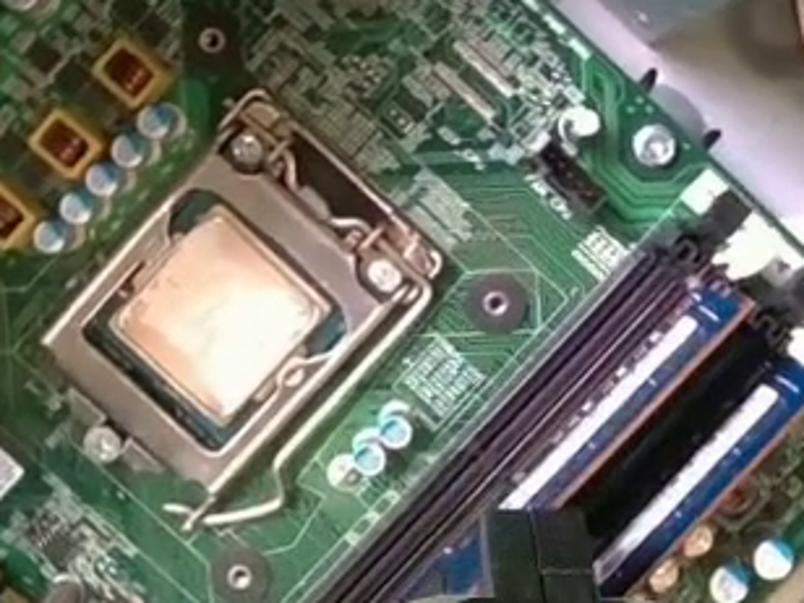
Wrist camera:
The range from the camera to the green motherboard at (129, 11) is 19.8 cm.
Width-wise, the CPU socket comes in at 6.6 cm.
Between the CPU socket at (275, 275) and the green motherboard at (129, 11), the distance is 5.8 cm.
